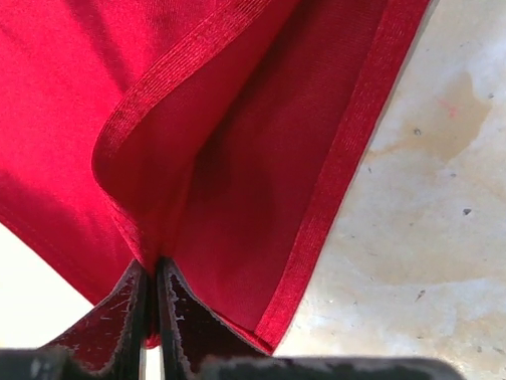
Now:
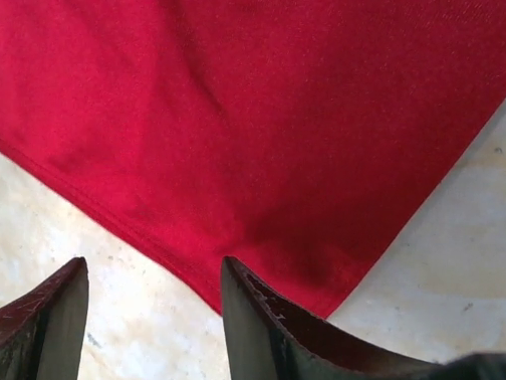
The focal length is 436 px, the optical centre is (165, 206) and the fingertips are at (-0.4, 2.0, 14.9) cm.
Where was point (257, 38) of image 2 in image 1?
[174, 47]
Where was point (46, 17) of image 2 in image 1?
out of view
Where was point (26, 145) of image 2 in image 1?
out of view
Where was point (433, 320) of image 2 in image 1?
[391, 311]
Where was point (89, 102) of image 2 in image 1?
[41, 128]
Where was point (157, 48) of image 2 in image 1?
[89, 69]
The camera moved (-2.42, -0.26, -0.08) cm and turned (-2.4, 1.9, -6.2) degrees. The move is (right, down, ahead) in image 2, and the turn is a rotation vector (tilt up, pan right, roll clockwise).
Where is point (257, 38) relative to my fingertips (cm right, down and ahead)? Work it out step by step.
Match in image 1: (174, 47)
Lens distortion: small
With the camera's turn undone = (174, 47) rotated by (2.4, -1.9, 6.2) degrees = (178, 27)
Disparity in x = 178 − 257 = -79 px
Pixels from centre = 178 − 165 = 13 px
Depth = (focal length × move right − pixels from centre × move ahead) / disparity = (436 × (-2.42) − 13 × (-0.08)) / (-79) = (-1055.12 − (-1.04)) / (-79) = -1054.08 / (-79) = 13.3 cm
Right of the camera = (x − centre x) × depth / focal length = (257 − 165) × 13.3 / 436 = 2.8 cm
Down from the camera = (y − centre y) × depth / focal length = (38 − 206) × 13.3 / 436 = -5.1 cm
From the fingertips = (right, down, depth) − fingertips = (2.8, -5.1, 13.3) − (-0.4, 2.0, 14.9) = (3.2, -7.1, -1.6) cm
Between the fingers? no
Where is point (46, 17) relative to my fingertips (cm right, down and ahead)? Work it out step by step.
Match in image 1: out of view, so can't triangulate
Depth ≈ 18.3 cm
Right of the camera = (x − centre x) × depth / focal length = (46 − 165) × 18.3 / 436 = -5.0 cm
Down from the camera = (y − centre y) × depth / focal length = (17 − 206) × 18.3 / 436 = -7.9 cm
From the fingertips = (right, down, depth) − fingertips = (-5.0, -7.9, 18.3) − (-0.4, 2.0, 14.9) = (-4.6, -9.9, 3.4) cm
Between the fingers? no
